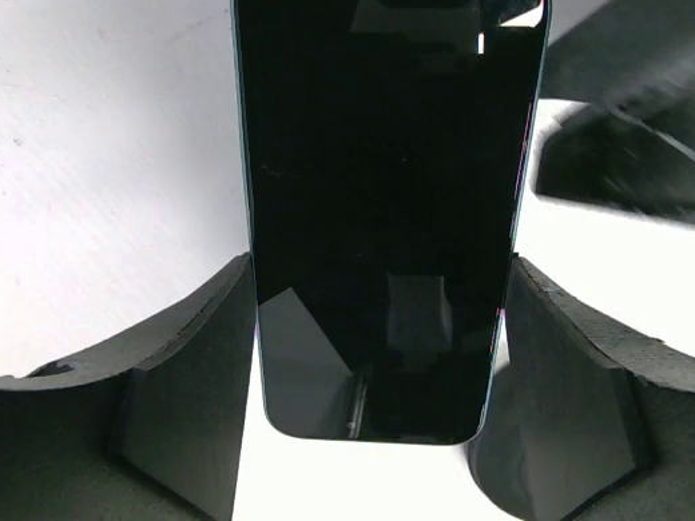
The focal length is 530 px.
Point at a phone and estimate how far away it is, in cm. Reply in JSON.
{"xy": [390, 63], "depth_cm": 11.6}
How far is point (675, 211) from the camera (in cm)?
8.7
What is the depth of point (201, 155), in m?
0.18
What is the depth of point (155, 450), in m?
0.07
